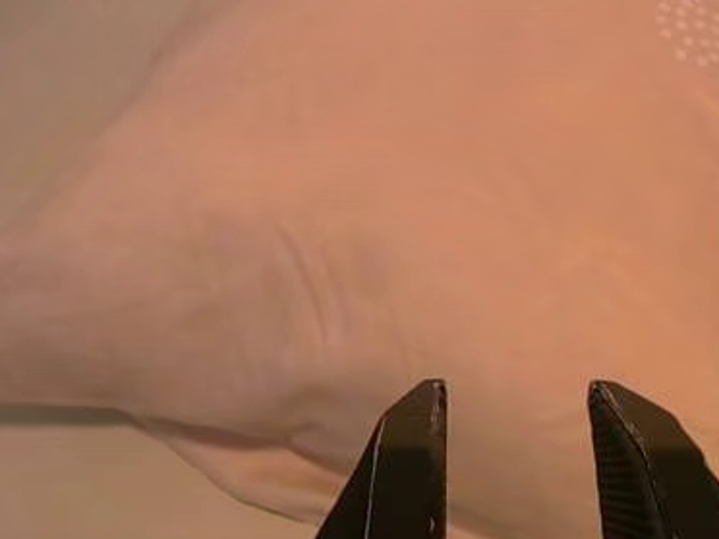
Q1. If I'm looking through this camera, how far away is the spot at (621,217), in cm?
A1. 32.9 cm

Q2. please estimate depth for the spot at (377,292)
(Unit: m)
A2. 0.317 m

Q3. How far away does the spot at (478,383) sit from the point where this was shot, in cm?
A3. 30.3 cm

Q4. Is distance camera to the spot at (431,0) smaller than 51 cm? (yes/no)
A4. Yes

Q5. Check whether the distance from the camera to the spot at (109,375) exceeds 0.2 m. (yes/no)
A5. Yes

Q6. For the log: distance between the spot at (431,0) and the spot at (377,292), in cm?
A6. 16.4 cm

